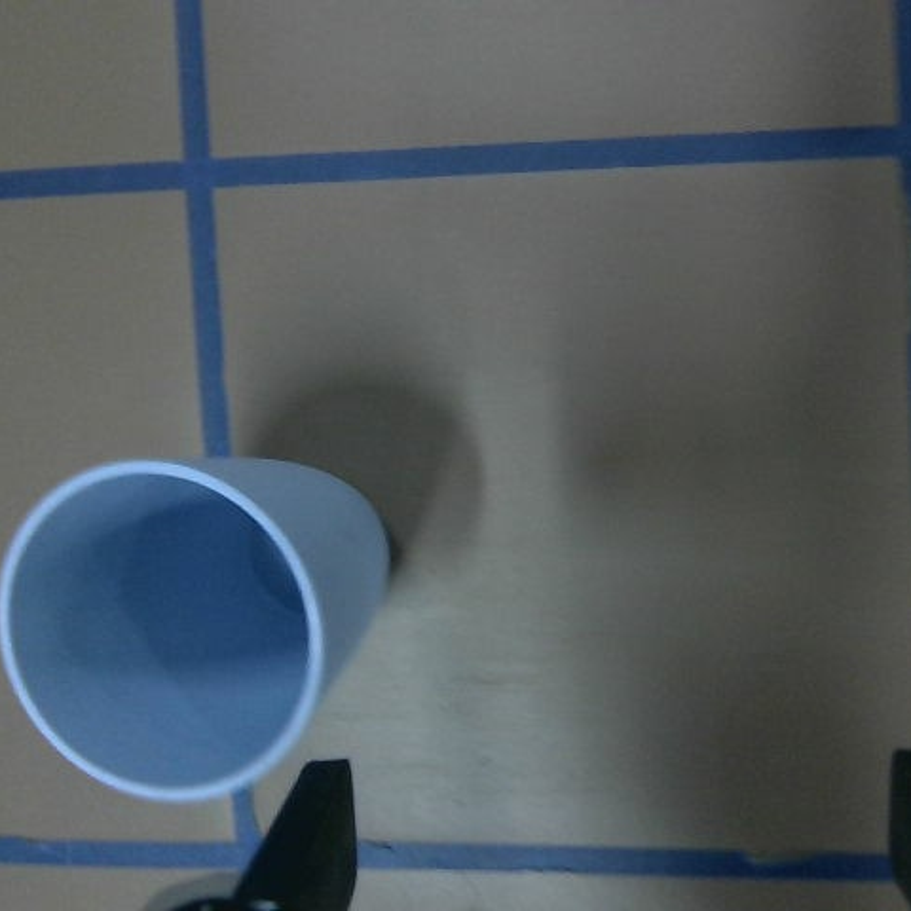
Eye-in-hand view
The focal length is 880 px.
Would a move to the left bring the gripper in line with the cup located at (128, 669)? yes
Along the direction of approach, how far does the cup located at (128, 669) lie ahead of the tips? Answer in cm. 8.0 cm
